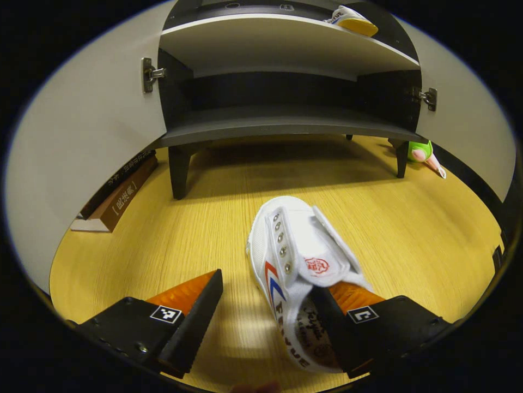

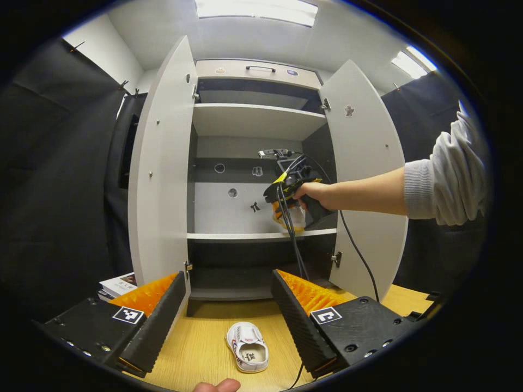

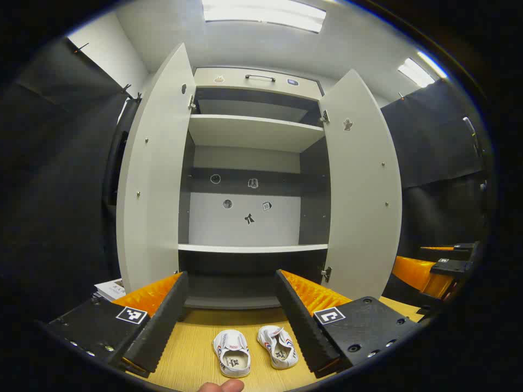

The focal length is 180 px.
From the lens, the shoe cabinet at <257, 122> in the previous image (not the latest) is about 0.590 m away.
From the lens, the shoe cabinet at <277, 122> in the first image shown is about 0.195 m away.
